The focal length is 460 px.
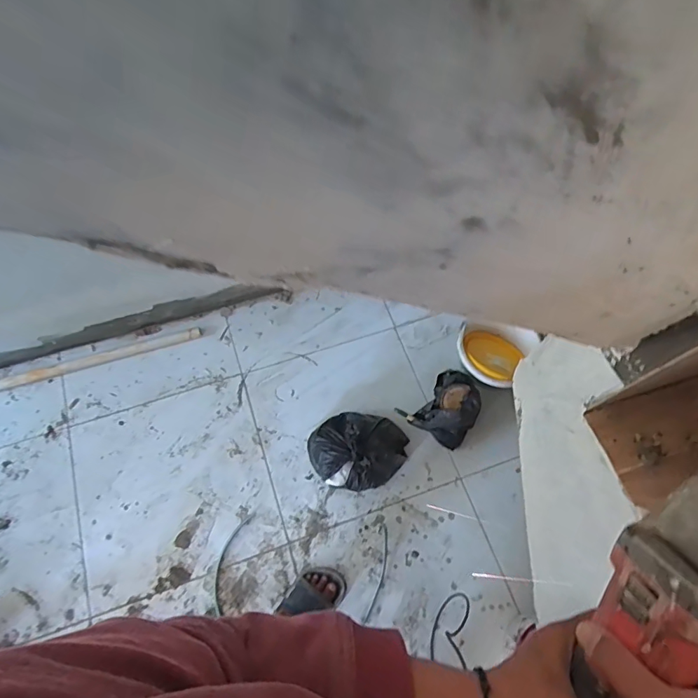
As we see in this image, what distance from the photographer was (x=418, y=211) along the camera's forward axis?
0.376 ft

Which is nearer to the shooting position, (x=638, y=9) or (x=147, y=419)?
(x=638, y=9)

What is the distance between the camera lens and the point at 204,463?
1.262 m

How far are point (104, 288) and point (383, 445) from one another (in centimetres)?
85.8

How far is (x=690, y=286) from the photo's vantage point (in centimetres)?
25.9

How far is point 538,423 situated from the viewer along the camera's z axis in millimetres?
557

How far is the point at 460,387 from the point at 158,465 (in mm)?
858

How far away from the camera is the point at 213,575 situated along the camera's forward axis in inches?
45.64

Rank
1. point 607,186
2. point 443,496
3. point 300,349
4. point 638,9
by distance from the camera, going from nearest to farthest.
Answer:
point 638,9 → point 607,186 → point 443,496 → point 300,349

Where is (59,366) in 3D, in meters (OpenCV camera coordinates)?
(-0.871, 0.054, 1.382)

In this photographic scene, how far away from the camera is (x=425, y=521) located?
4.028ft

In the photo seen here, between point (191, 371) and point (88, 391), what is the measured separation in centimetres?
29.0

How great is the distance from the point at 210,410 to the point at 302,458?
305 millimetres

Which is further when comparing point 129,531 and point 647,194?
point 129,531

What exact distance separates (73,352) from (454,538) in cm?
123.3

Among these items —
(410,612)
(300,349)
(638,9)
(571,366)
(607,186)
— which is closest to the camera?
(638,9)

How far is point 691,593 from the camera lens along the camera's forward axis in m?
0.240

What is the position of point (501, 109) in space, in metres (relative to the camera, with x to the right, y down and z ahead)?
(0.031, -0.049, 0.093)

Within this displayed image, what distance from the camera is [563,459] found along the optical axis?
521 mm

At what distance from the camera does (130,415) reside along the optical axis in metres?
1.326

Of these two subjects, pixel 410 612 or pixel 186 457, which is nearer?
pixel 410 612

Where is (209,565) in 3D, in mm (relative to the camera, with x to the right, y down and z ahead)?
(-356, 554, 1168)

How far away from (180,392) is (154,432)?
5.20 inches
